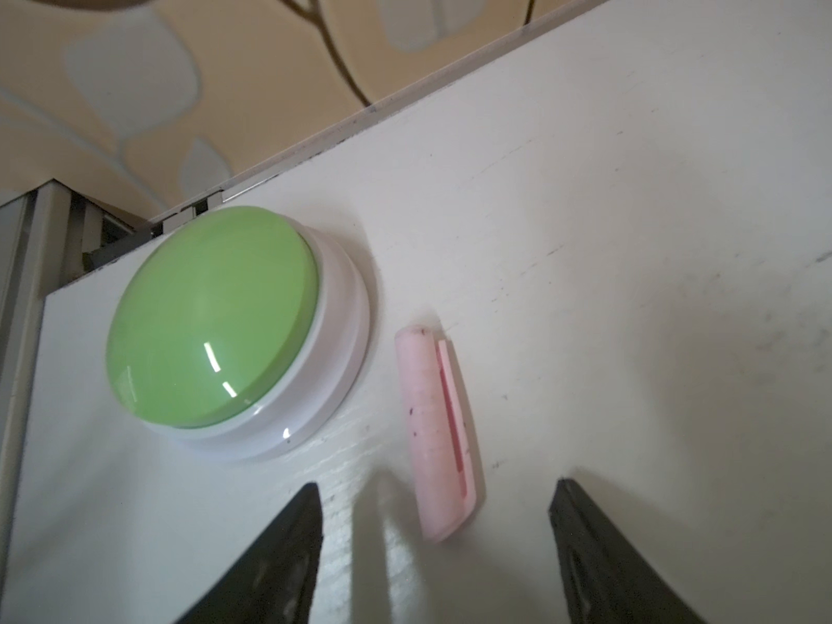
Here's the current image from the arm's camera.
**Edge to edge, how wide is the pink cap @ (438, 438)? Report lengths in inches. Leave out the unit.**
0.7

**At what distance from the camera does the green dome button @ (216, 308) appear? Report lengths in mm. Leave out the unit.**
109

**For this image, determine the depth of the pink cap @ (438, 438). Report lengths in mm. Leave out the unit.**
103

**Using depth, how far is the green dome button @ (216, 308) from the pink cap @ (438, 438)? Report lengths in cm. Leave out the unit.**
7.8

